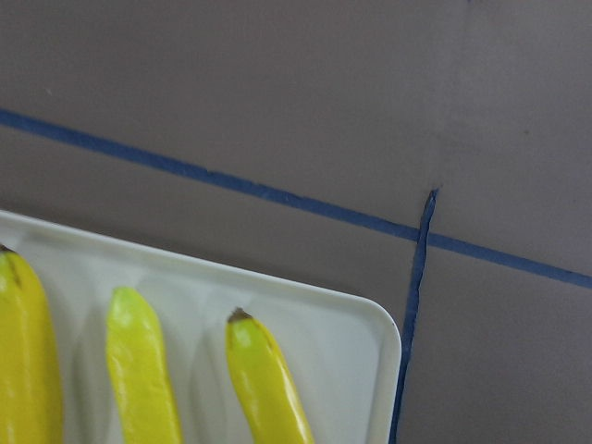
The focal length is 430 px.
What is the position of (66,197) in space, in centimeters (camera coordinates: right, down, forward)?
(-14.6, -1.7, 27.2)

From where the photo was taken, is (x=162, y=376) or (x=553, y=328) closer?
(x=162, y=376)

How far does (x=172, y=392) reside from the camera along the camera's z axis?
25.1 cm

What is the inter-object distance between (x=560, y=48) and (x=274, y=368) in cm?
37.1

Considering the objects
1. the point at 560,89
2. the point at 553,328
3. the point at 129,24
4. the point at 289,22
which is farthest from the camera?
the point at 560,89

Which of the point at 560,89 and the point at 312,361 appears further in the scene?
the point at 560,89

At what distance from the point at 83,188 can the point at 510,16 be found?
37.3 cm

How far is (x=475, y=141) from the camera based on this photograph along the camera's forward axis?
1.150 feet

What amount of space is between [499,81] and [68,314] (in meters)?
0.371

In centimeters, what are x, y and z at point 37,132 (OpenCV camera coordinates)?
(-16.4, -5.8, 27.2)

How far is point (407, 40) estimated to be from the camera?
0.346 metres

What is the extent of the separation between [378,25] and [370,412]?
0.291 m

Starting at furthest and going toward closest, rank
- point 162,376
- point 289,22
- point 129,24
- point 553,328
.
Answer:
point 553,328
point 289,22
point 129,24
point 162,376

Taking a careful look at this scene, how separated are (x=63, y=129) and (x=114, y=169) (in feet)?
0.132

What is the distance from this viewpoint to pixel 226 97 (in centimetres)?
30.5

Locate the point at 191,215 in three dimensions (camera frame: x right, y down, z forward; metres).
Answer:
(-0.071, -0.006, 0.289)

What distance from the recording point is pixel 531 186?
35.8cm

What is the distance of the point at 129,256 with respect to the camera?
27.4 cm

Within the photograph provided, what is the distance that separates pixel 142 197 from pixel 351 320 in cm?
16.5

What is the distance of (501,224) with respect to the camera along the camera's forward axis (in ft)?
1.140

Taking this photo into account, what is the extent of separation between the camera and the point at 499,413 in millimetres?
328

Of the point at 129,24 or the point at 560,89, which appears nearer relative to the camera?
the point at 129,24

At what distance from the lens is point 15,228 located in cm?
26.0
